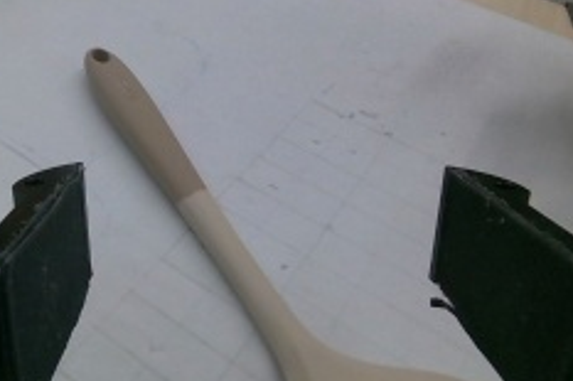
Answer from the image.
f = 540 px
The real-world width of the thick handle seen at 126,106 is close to 2 cm.
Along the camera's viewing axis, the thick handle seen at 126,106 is 26 cm out.
